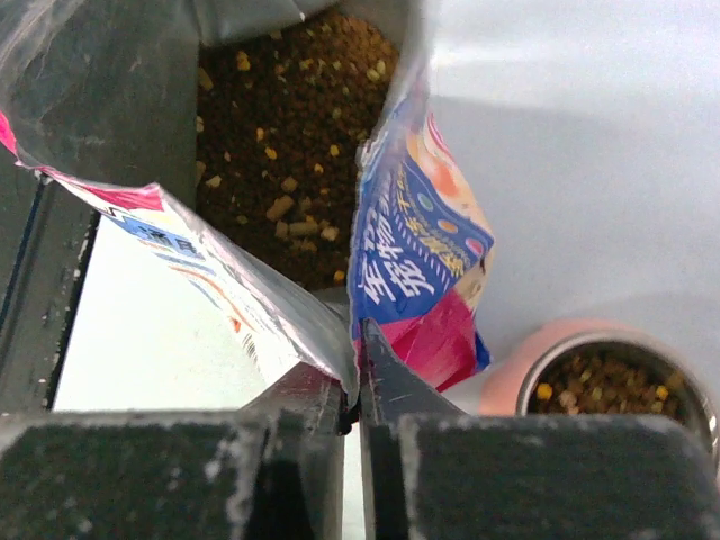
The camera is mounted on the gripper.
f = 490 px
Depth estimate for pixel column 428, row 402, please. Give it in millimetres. 85 mm
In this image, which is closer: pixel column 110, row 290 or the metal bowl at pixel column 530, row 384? The metal bowl at pixel column 530, row 384
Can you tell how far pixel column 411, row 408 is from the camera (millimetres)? 82 mm
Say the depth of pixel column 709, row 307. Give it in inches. 15.4 in
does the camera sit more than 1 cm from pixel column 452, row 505 Yes
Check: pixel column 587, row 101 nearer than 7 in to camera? No
